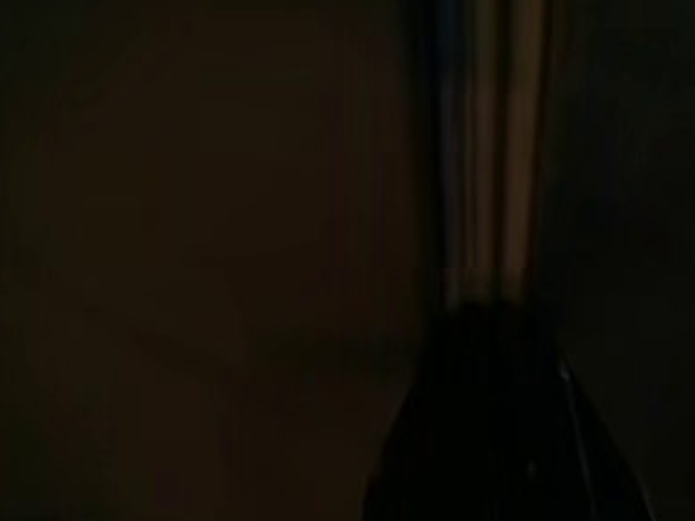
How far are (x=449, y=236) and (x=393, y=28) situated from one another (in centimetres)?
2.5

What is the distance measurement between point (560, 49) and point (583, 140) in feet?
0.041

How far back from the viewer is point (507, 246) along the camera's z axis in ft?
0.277

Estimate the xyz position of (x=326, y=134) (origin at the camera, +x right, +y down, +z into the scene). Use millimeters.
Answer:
(-2, -13, 79)

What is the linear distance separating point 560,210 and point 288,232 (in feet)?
0.105

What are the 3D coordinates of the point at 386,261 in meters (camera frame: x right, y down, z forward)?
(0.005, 0.000, 0.088)

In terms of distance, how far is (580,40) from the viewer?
0.072 m

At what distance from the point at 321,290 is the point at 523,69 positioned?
37mm

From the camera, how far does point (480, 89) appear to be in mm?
72

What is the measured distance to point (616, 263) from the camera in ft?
0.296

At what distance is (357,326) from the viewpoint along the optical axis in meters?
0.095

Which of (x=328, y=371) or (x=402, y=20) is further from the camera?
(x=328, y=371)

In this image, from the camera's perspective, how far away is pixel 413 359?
0.096 meters

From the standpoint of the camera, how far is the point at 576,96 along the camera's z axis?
76mm

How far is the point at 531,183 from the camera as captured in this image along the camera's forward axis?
0.264ft

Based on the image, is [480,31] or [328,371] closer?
[480,31]

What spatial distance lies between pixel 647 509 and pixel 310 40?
0.181 ft

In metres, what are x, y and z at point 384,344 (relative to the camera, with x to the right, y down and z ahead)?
(0.005, 0.011, 0.096)

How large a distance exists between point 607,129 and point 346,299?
0.122 ft

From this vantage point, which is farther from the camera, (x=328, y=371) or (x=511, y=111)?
(x=328, y=371)

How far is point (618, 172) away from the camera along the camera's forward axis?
8.3 centimetres
